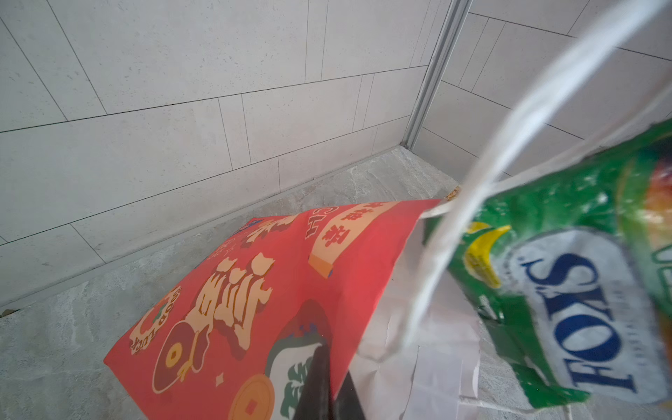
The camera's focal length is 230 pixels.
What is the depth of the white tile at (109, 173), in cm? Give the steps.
True span ≈ 12.2 cm
Edge pixels: (98, 117), (116, 206)
Apparent span = √((116 − 98)² + (206 − 117)²) = 91 px
Depth = focal length × true span / apparent span = 230 × 12.2 / 91 = 30.8 cm
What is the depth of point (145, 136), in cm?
33.4
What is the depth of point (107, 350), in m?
0.29
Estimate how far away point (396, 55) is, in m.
0.55
